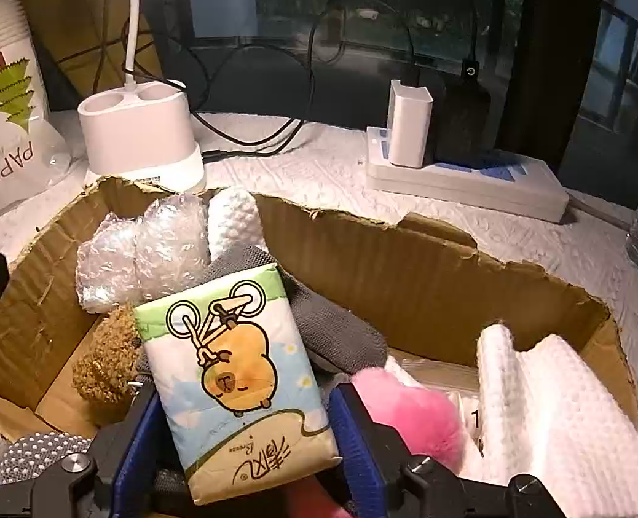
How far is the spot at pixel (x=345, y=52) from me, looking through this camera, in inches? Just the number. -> 15.3
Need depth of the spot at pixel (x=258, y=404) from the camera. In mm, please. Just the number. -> 96
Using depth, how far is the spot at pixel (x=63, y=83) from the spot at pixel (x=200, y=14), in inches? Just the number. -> 7.2
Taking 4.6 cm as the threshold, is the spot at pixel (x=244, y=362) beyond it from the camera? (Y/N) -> Y
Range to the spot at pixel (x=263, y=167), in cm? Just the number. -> 31.4
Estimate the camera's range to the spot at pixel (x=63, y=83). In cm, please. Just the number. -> 34.2
